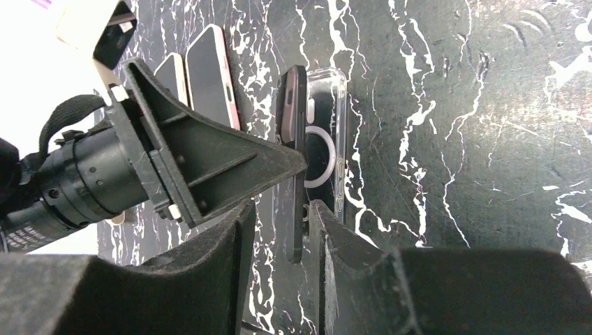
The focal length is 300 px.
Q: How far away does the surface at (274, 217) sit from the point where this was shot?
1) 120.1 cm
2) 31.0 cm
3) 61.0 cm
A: 2
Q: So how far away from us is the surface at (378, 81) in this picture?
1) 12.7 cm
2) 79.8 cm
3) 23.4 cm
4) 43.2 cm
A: 3
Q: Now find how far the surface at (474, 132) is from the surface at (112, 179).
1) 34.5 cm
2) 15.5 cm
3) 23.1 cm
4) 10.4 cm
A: 3
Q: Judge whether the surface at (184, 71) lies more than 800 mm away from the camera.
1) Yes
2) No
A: 2
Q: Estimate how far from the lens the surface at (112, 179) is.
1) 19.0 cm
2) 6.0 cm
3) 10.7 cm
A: 1
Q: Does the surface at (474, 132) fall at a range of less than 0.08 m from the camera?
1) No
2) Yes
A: 1
